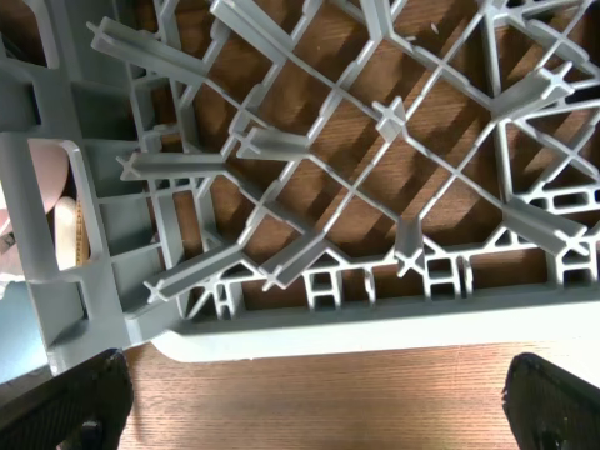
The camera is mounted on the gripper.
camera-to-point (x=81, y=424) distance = 7.9 centimeters.
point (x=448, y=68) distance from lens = 19.4 centimeters.
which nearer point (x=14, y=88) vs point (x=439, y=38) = Point (x=14, y=88).
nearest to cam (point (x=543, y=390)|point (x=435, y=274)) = Point (x=543, y=390).
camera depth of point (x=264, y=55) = 23.1 centimeters.
